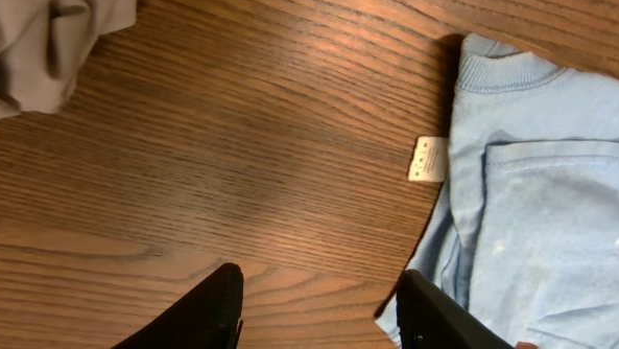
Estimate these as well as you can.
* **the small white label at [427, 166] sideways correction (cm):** 6.0 right
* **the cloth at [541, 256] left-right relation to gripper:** right
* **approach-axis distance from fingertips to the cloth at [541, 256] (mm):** 88
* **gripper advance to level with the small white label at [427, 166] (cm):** 10.2
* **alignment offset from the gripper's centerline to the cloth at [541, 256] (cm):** 13.3 right / 6.9 down
